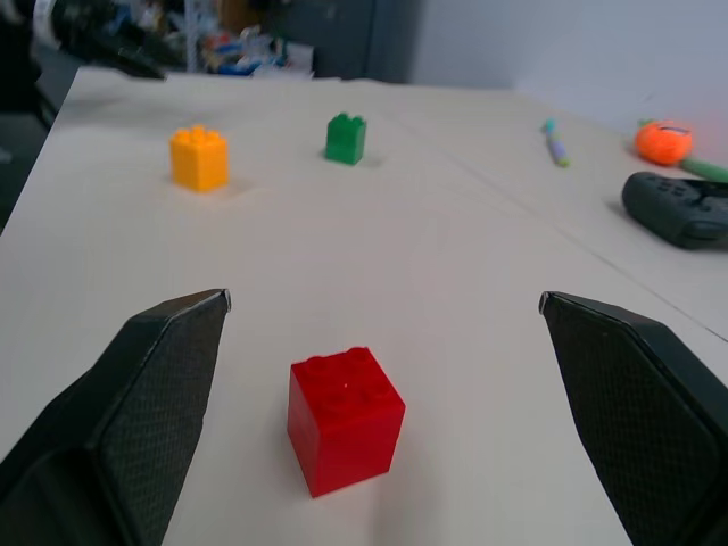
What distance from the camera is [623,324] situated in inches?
2.89

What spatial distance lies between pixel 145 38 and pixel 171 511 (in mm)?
456

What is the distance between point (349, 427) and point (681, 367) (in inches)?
3.82

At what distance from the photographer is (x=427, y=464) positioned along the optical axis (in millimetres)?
173

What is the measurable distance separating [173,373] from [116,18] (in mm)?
447

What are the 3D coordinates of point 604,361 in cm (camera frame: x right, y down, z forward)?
(4.2, 1.5, 7.6)

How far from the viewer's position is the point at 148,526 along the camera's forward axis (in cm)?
6.2

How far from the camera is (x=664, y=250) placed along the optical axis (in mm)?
370

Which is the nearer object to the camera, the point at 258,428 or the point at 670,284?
the point at 258,428

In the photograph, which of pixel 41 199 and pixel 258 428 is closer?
pixel 258 428

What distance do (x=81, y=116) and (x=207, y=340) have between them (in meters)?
0.469

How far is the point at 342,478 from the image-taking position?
156mm

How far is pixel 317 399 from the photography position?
145mm

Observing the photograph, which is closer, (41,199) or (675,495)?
(675,495)

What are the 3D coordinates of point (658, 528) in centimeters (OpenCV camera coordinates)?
(4.2, 3.6, 6.3)

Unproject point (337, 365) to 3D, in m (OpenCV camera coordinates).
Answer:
(-0.007, 0.034, 0.159)

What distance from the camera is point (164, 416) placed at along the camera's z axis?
0.222ft

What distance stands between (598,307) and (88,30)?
0.462 meters

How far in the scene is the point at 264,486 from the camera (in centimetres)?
15.9

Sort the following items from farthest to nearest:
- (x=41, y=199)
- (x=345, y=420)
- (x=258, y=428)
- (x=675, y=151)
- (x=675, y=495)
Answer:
(x=675, y=151) > (x=41, y=199) > (x=258, y=428) > (x=345, y=420) > (x=675, y=495)

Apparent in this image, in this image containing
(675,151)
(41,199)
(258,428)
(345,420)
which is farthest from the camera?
(675,151)

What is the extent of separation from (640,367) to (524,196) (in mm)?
392

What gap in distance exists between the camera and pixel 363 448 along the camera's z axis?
151 millimetres
